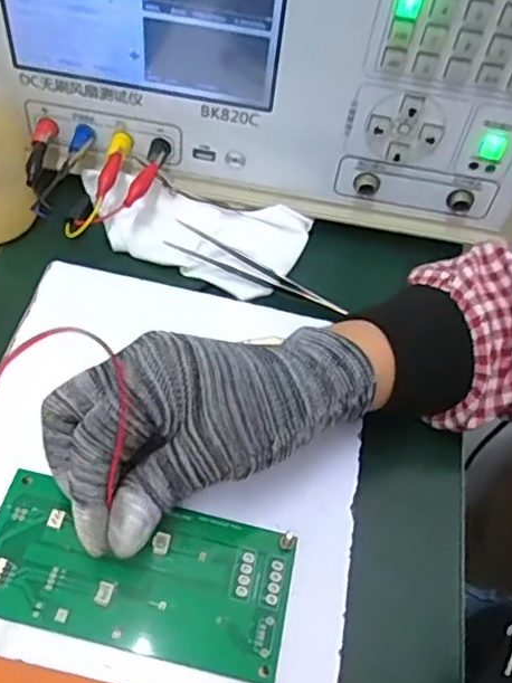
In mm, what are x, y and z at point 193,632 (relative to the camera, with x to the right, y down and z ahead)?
(-26, 123, 271)

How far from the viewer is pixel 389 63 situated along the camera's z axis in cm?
35.1

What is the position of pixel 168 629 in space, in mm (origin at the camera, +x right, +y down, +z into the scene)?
(-37, 121, 270)

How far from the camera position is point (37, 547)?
28.3 centimetres

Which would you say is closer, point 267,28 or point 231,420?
point 231,420

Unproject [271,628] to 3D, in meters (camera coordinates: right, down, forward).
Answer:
(0.006, 0.123, 0.275)

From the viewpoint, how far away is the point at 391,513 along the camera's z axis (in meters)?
0.390

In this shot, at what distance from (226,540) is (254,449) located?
5.5 cm

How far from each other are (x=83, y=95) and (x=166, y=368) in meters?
0.229

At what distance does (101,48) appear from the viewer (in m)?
0.380

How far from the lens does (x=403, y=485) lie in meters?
0.391

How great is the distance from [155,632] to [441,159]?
304mm

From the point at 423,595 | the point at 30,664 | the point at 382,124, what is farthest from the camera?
the point at 382,124

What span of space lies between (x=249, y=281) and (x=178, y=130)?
0.343 ft

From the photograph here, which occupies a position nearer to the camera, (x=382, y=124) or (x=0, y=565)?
(x=0, y=565)

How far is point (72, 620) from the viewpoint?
0.268m

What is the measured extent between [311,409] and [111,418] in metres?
0.084

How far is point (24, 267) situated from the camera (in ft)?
1.316

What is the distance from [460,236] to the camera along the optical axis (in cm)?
43.0

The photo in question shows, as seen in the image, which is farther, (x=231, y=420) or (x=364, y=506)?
(x=364, y=506)

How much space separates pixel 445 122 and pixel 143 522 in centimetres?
27.7

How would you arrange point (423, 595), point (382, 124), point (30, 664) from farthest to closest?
point (382, 124), point (423, 595), point (30, 664)

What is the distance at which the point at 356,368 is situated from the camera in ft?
0.961
